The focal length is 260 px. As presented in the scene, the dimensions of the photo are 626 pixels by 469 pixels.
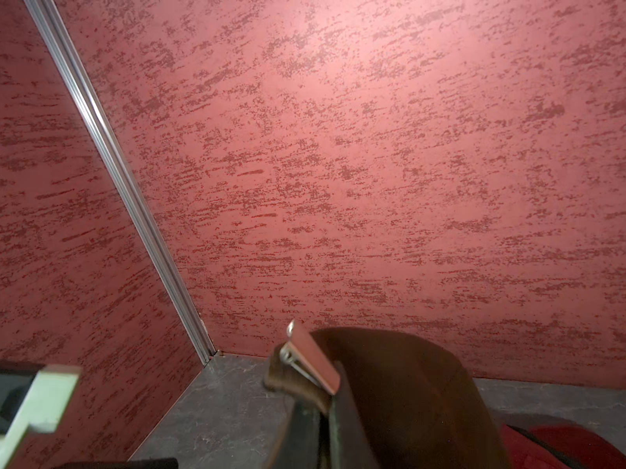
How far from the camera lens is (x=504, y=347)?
47.9 cm

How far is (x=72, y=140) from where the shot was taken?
597mm

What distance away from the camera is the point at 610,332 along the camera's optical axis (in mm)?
402

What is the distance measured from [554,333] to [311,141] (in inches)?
20.52

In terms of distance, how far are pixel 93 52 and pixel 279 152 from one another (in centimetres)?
45.1

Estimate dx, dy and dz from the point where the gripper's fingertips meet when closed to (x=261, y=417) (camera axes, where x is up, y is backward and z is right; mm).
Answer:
(-326, -498, -117)

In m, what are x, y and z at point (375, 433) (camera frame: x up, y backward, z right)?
(-0.067, -0.095, 0.023)

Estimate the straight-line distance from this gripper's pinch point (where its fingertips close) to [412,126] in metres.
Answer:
0.39

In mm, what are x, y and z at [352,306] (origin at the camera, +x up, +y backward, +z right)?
(-147, -578, 89)

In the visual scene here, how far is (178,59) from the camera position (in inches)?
19.39

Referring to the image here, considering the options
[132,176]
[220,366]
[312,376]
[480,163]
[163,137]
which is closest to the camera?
[312,376]

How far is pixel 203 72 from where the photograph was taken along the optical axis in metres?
0.48

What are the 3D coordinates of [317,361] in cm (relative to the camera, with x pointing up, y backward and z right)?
(-3.5, -7.8, 0.2)

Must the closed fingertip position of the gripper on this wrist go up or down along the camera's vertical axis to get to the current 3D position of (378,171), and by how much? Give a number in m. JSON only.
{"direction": "up", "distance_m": 0.148}

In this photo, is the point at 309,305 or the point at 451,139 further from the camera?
the point at 309,305

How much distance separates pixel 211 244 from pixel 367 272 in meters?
0.39

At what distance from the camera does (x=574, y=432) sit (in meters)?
0.38

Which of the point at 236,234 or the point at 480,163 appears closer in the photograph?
the point at 480,163

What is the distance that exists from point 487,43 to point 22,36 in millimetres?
824

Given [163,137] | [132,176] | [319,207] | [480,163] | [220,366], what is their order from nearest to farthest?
[480,163] → [319,207] → [163,137] → [132,176] → [220,366]

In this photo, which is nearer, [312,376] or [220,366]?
[312,376]

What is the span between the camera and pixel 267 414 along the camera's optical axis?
59.1cm

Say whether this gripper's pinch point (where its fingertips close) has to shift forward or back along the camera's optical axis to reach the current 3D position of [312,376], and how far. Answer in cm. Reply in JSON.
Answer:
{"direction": "back", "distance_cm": 1.8}

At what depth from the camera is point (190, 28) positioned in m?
0.46

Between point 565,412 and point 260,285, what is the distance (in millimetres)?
627

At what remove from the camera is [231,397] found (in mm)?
664

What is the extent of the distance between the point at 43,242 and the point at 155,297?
0.861ft
